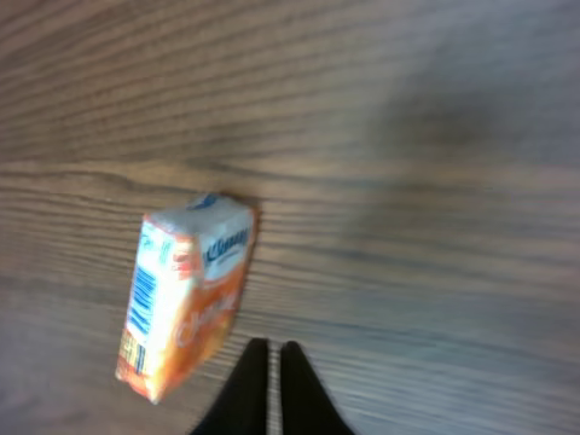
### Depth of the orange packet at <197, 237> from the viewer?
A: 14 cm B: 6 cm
A

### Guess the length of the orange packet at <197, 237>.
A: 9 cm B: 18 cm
A

